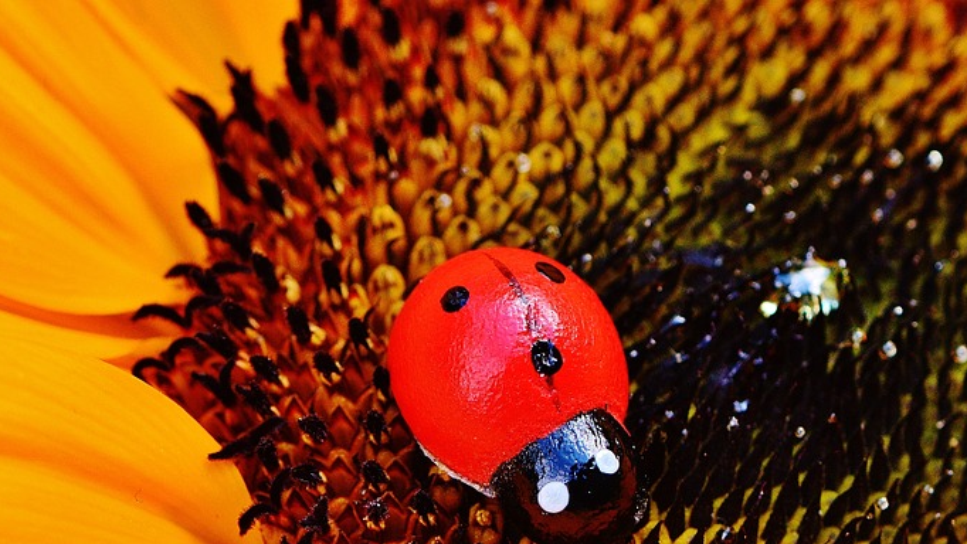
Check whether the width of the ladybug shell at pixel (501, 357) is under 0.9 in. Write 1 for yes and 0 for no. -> 1
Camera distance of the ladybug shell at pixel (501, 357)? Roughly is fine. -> About 0.15 m.
